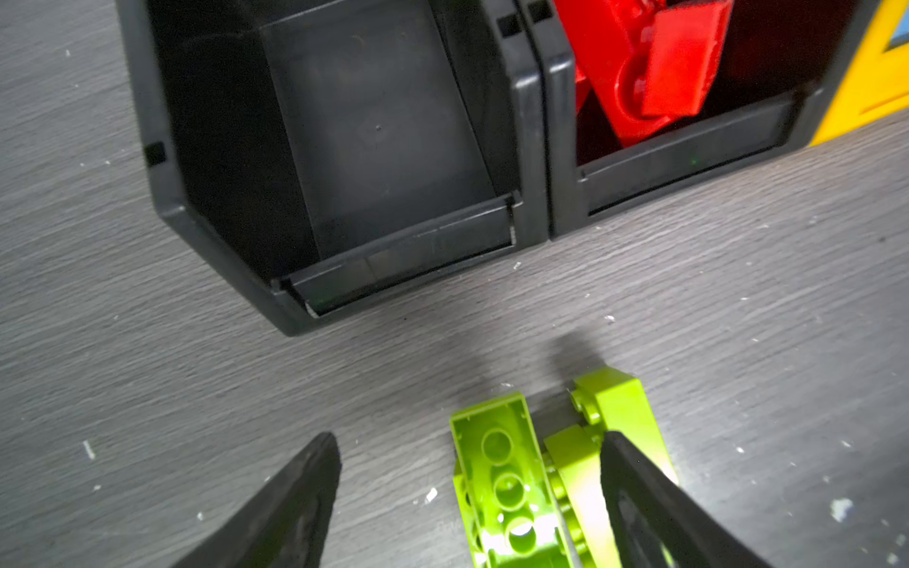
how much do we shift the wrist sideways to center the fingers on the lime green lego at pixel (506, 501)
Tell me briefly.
About 1.8 centimetres right.
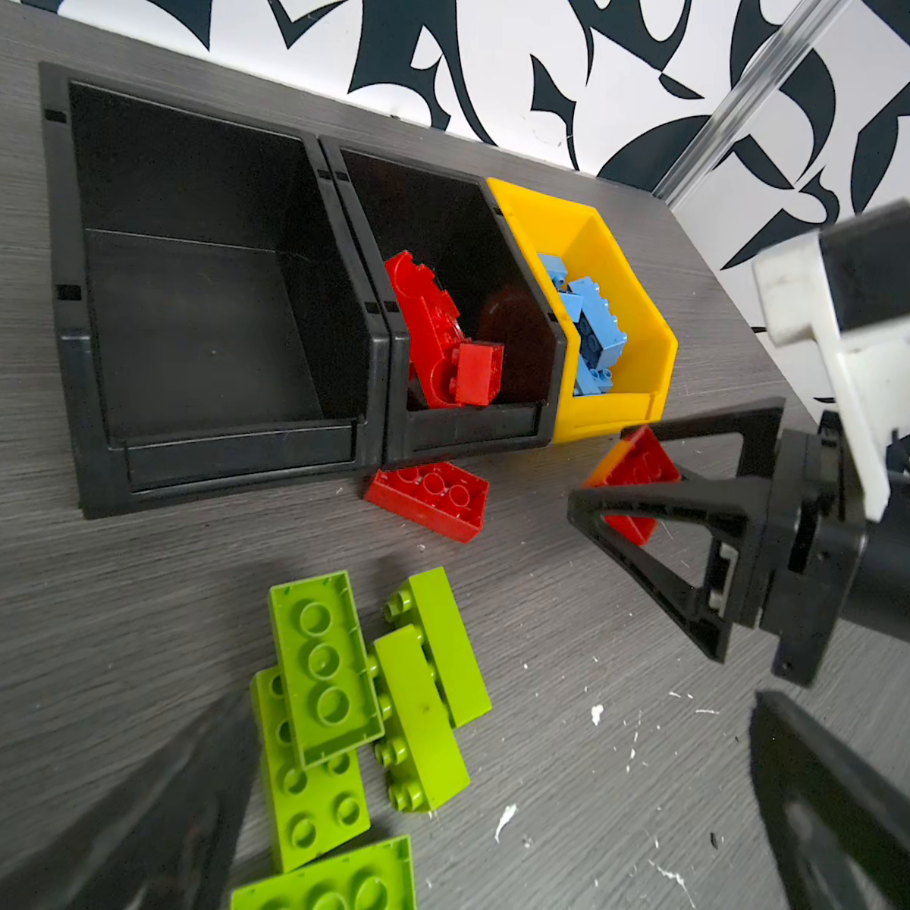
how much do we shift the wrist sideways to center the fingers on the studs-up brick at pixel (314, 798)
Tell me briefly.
About 6.6 centimetres left.
